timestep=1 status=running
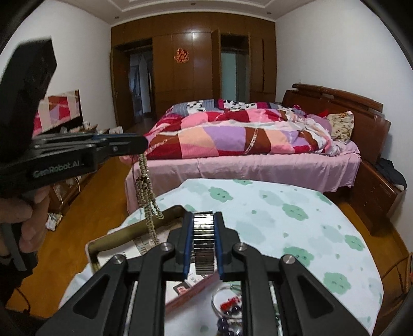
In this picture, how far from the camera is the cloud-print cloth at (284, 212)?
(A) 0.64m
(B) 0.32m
(B)
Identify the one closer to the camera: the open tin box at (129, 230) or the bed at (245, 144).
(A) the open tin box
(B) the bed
(A)
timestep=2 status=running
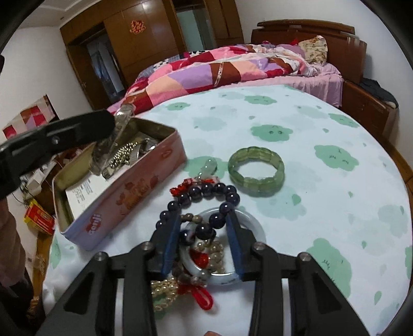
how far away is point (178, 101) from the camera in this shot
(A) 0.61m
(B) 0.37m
(B)
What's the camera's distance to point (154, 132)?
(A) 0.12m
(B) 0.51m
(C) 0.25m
(C)
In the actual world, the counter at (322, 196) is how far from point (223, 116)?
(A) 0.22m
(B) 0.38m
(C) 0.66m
(A)
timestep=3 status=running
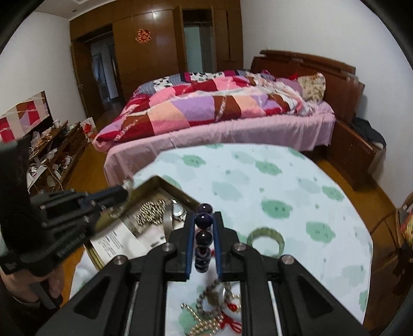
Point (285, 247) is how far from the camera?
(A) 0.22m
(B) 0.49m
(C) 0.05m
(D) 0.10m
(A)
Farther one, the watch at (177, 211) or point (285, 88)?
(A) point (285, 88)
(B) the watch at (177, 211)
(A)
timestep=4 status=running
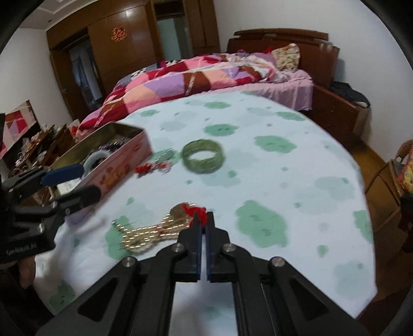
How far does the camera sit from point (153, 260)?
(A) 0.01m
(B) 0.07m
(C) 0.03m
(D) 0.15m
(B)
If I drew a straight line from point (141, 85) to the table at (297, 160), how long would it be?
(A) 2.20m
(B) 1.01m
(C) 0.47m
(B)
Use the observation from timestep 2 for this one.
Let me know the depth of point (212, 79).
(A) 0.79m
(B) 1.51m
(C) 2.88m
(A)
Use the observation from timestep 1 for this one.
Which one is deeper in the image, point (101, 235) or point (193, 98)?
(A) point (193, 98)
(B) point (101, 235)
(A)
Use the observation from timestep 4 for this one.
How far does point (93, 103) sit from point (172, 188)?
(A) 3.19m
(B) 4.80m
(B)
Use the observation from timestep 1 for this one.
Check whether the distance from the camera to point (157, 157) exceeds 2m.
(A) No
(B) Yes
(A)
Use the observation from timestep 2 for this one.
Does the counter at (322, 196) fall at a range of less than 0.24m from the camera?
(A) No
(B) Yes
(B)
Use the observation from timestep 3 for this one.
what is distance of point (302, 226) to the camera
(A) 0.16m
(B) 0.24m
(B)
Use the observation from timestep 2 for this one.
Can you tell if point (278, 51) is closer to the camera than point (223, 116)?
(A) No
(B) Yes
(A)
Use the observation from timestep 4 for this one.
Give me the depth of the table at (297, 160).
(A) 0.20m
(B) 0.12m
(A)
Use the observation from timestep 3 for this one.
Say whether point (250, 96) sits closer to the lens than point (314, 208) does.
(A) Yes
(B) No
(B)
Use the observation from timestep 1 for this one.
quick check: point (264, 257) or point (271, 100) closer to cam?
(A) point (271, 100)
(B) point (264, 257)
(B)
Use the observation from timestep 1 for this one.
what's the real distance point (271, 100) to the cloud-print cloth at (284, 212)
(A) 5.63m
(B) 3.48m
(B)
